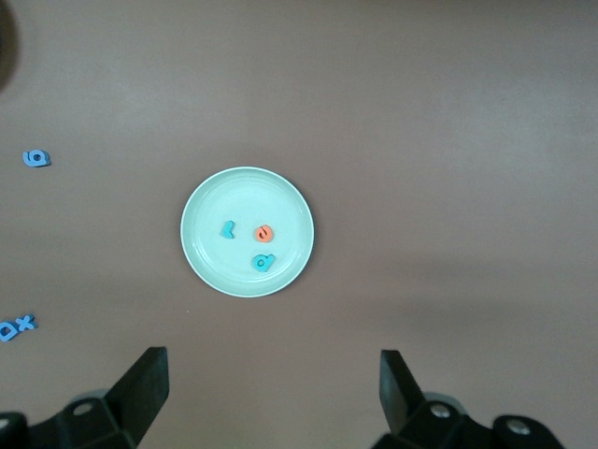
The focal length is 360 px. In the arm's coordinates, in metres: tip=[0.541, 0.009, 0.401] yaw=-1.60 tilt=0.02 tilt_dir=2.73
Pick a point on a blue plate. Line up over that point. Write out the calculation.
Blue plate: at (229, 252)
Where the gripper would land: (294, 229)
Offset right in the picture ≈ -0.101 m
Offset up in the picture ≈ -0.035 m
Picture right, in the arm's axes = (cos(yaw), sin(yaw)) = (cos(-1.60), sin(-1.60)) = (-0.029, -1.000)
Picture up, in the arm's axes = (-sin(yaw), cos(yaw)) = (1.000, -0.029)
Move = offset right × picture right + offset up × picture up = -0.101 × (-0.029, -1.000) + (-0.035) × (1.000, -0.029) = (-0.032, 0.102) m
New position = tip + move = (0.541, 0.009) + (-0.032, 0.102) = (0.509, 0.111) m
Distance to move = √((-0.032)² + 0.102²) = 0.107 m
Lined up to begin with (within 0.02 m)? 0.107 ≥ 0.02, so no
